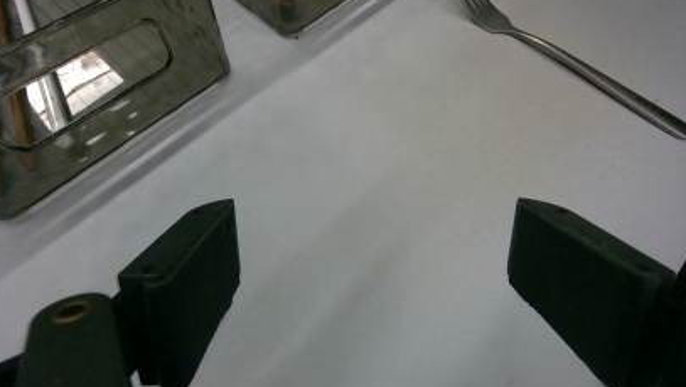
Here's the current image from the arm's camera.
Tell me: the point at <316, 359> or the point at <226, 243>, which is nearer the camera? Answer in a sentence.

The point at <226, 243> sits closer.

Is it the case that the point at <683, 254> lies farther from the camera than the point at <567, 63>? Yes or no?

No.

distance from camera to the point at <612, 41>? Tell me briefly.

Close to 10.3 inches.

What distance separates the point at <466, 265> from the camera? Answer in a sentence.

The point at <466, 265> sits about 7.4 inches away.

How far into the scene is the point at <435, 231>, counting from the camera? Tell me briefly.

Looks like 7.7 inches.

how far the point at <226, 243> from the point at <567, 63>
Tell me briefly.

Around 10.2 inches, point to point.

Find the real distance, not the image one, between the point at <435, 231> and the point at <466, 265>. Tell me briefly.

Straight line: 0.9 inches.

